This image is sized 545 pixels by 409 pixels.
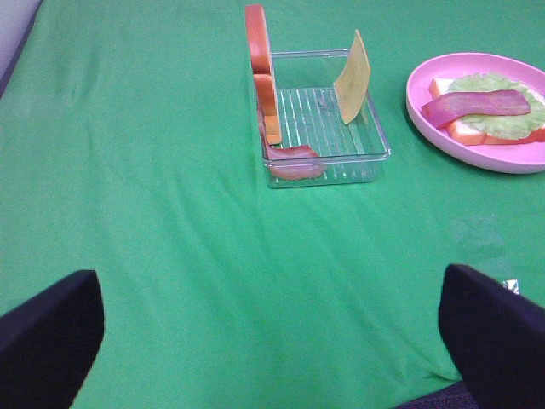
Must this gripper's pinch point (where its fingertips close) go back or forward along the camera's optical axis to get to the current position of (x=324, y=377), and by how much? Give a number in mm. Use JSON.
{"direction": "forward", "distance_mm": 217}

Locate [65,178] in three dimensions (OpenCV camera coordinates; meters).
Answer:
(-0.225, -0.008, 0.465)

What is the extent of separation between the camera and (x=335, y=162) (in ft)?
1.411

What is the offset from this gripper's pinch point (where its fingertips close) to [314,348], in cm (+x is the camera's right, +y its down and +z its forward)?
(3.7, 10.4, 23.2)

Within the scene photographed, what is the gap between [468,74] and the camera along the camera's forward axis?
553 millimetres

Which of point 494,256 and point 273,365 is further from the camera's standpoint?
point 494,256

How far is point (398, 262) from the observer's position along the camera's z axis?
40.5cm

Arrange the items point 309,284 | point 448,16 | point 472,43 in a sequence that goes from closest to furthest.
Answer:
point 309,284 → point 472,43 → point 448,16

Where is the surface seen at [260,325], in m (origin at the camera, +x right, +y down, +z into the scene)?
(-0.009, 0.120, 0.364)

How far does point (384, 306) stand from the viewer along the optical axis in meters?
0.376

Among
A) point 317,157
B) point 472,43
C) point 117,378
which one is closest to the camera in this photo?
point 117,378

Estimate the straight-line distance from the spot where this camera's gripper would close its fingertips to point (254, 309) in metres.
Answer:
0.264

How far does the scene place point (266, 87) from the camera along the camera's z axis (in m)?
0.434

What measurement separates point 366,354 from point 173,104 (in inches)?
14.83

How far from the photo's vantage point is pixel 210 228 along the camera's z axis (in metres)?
0.425

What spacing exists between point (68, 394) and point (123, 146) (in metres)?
0.426

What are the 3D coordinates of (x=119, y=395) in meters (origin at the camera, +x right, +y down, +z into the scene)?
(-0.117, 0.162, 0.328)

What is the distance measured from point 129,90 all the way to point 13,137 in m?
0.149

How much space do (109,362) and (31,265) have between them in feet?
0.420

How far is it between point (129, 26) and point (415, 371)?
0.614 m

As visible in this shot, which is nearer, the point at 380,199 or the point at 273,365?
the point at 273,365

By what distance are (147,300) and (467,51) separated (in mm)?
567

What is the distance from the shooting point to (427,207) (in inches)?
17.61

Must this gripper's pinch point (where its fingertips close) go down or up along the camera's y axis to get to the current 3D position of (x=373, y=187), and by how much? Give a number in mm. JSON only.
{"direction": "up", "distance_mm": 30}

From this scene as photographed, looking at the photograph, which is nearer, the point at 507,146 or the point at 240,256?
the point at 240,256

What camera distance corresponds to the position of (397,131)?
0.522 metres

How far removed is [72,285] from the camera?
10.4 centimetres
